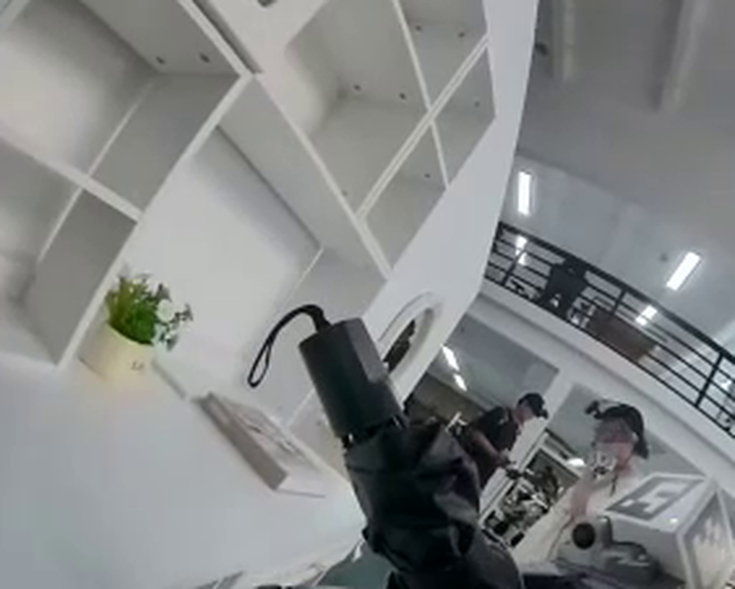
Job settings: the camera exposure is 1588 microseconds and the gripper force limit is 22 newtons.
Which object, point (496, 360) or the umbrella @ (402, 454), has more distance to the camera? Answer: point (496, 360)
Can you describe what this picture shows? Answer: A tilted indoor view shows a folded black umbrella with a wrist strap in front of white shelving, with a small potted plant on the left and people wearing caps in the background on the right.
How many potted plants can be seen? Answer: One potted plant
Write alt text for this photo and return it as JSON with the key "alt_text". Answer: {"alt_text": "Tilted view of a white shelf unit with a green potted plant, a black item with a looped strap in the foreground, and a black upper-level railing in the background."}
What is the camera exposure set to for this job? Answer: The camera exposure is set to 1588 microseconds.
